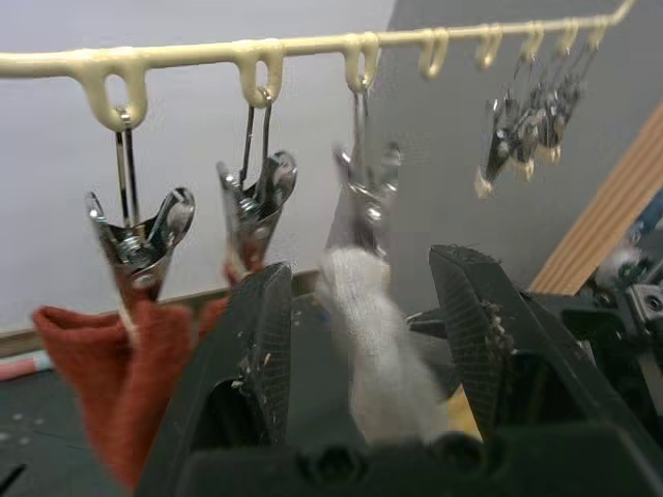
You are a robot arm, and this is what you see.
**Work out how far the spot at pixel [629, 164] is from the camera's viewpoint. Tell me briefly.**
Around 42.2 cm.

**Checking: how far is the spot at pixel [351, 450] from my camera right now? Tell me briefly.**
Looks like 5.8 cm.

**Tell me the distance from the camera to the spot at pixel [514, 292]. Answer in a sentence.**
That's 7.7 cm.

